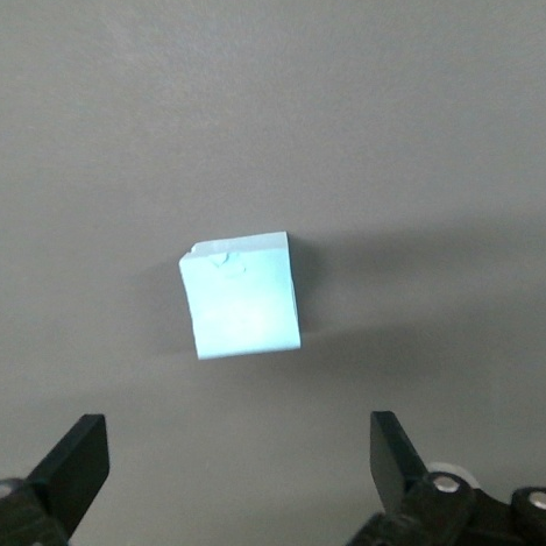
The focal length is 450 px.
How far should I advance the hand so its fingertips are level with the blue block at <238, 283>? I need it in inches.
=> 3.3 in
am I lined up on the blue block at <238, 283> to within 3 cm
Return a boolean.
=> false
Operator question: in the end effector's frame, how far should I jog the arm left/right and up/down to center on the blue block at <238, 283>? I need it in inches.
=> 0.3 in to the left, then 1.9 in up
